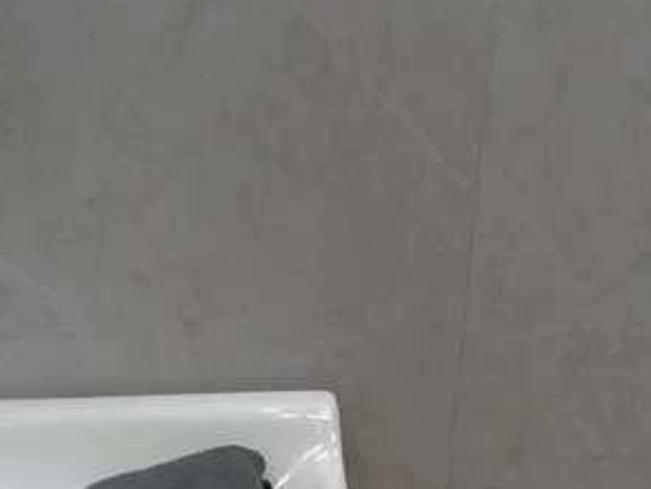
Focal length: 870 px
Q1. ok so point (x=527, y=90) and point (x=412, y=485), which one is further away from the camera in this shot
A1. Point (x=412, y=485)

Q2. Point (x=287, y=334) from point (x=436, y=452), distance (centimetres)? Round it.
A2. 13cm

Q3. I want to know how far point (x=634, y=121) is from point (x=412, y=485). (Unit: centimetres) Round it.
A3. 25cm

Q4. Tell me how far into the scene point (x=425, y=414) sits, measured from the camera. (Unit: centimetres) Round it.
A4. 52cm

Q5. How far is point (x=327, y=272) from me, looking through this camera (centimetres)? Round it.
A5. 48cm

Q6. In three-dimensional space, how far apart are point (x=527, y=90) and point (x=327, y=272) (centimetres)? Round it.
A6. 14cm

